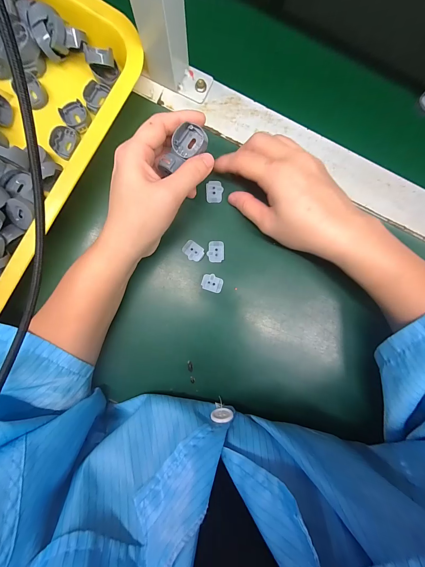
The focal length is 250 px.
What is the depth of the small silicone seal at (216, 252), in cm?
25.5
